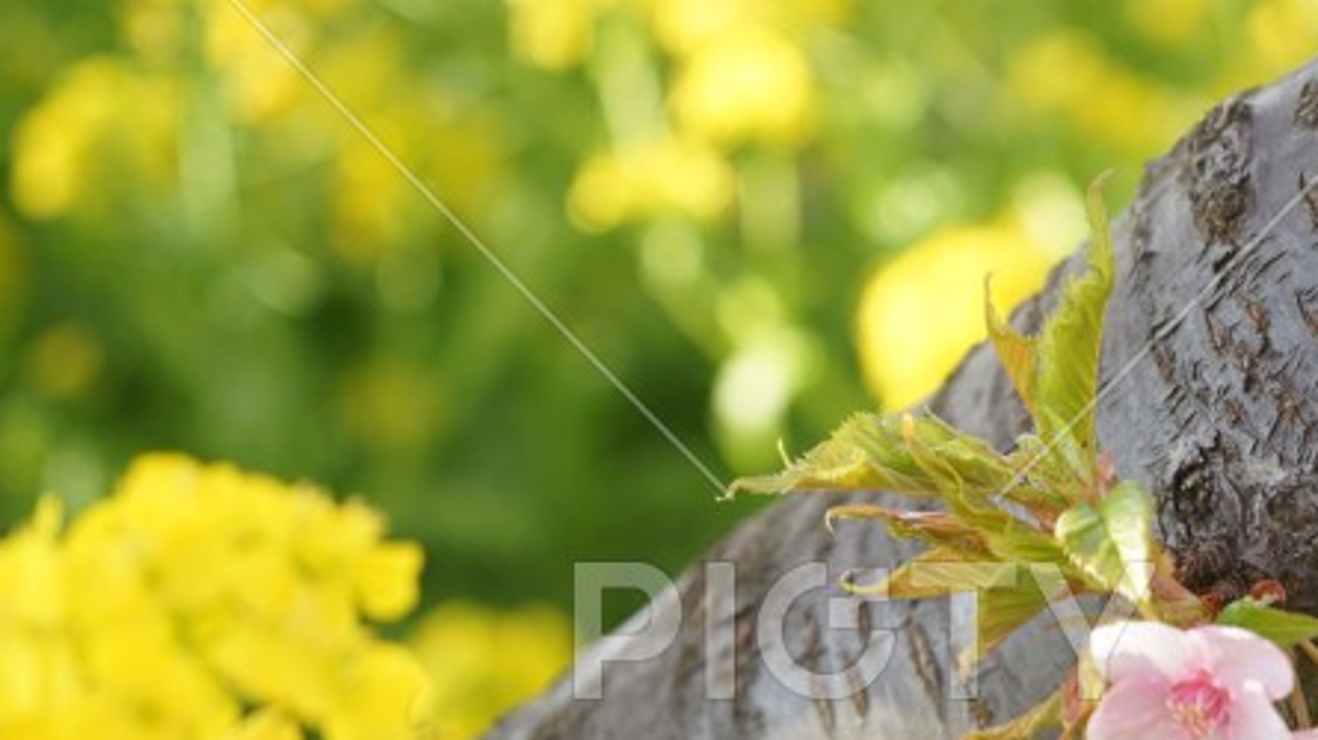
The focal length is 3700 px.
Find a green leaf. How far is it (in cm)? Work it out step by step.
Pixel: (1076, 353)
Endpoints: (1064, 463), (1100, 182)
Apparent size = sqrt((1100 - 1064)^2 + (463 - 182)^2) = 283 px
Physical size: about 3.9 cm
Distance from the camera = focal length * physical size / apparent size = 3700 * 3.9 / 283 = 51.0 cm
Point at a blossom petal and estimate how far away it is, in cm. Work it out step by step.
Pixel: (1147, 649)
Endpoints: (1091, 646), (1209, 658)
Apparent size = sqrt((1209 - 1091)^2 + (658 - 646)^2) = 119 px
Physical size: about 1.6 cm
Distance from the camera = focal length * physical size / apparent size = 3700 * 1.6 / 119 = 49.7 cm
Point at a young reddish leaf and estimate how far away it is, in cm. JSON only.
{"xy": [996, 738], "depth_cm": 51.2}
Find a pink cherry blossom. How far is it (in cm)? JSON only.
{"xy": [1189, 717], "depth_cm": 49.0}
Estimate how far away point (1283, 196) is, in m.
0.541
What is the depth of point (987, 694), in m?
0.566
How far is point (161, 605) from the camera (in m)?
0.597
